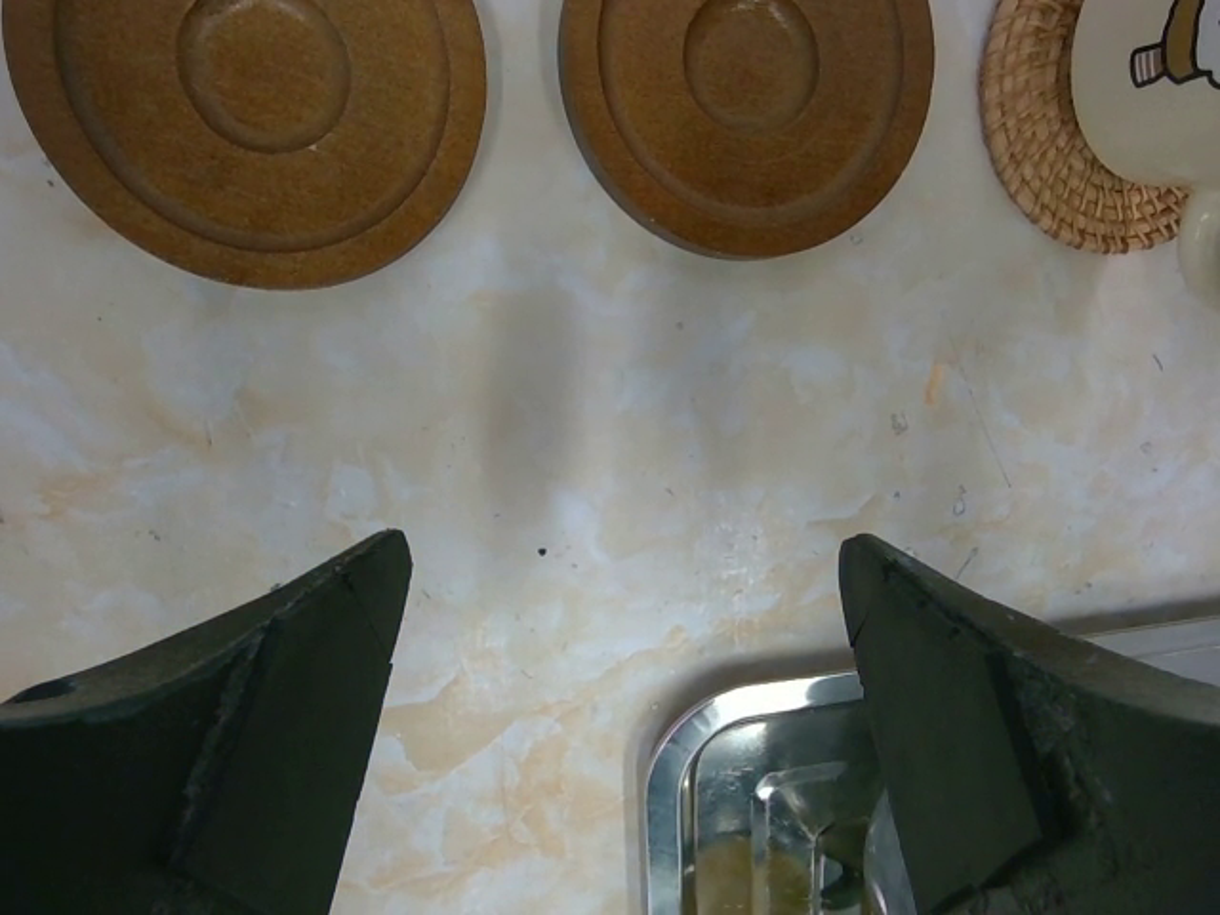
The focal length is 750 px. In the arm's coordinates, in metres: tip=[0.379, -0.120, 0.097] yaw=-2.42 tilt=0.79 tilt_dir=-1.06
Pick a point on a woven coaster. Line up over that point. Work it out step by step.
Woven coaster: pixel (1060, 185)
Spot straight below the gripper: (575, 495)
Gap right in the picture ≈ 0.160 m
Gap up in the picture ≈ 0.096 m
Picture right, in the arm's axes = (cos(yaw), sin(yaw)) = (cos(-2.42), sin(-2.42)) = (-0.751, -0.661)
Picture up, in the arm's axes = (-sin(yaw), cos(yaw)) = (0.661, -0.751)
Move = gap right · picture right + gap up · picture up = 0.160 · (-0.751, -0.661) + 0.096 · (0.661, -0.751) = (-0.057, -0.178) m
New position = tip + move = (0.379, -0.120) + (-0.057, -0.178) = (0.322, -0.298) m
Distance to move = √((-0.057)² + (-0.178)²) = 0.187 m
Already lined up (within 0.02 m)? 0.187 ≥ 0.02, so no
